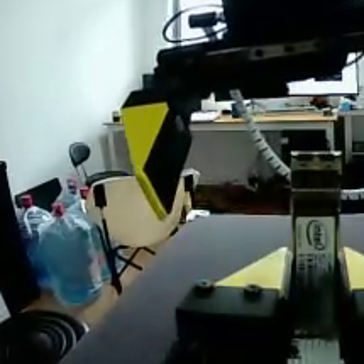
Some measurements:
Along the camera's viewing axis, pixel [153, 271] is 0.52 m out.
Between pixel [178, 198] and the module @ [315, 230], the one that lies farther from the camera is pixel [178, 198].
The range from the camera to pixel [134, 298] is 0.45 m.
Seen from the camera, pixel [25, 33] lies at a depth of 2.08 m.
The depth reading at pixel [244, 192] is 3.12 m.
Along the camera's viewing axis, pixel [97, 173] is 2.68 m out.
